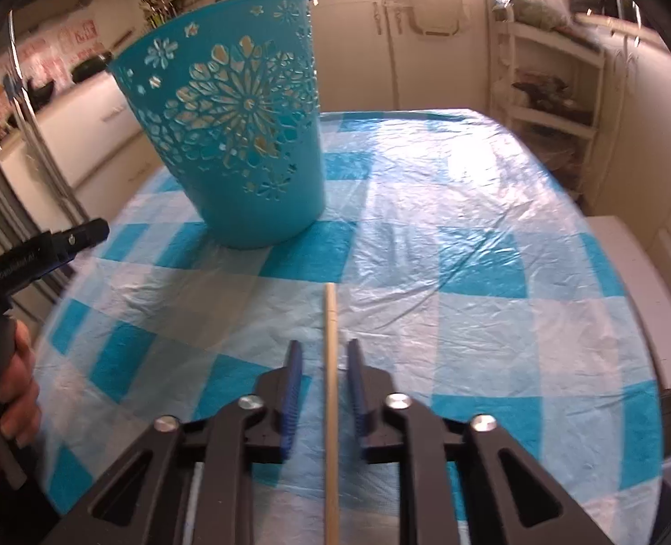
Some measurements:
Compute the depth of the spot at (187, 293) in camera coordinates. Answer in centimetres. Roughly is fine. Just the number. 17
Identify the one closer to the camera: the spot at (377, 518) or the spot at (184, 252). spot at (377, 518)
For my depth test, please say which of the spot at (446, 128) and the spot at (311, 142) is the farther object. spot at (446, 128)
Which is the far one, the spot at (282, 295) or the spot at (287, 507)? spot at (282, 295)
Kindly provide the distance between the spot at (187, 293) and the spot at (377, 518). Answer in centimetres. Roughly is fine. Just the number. 18
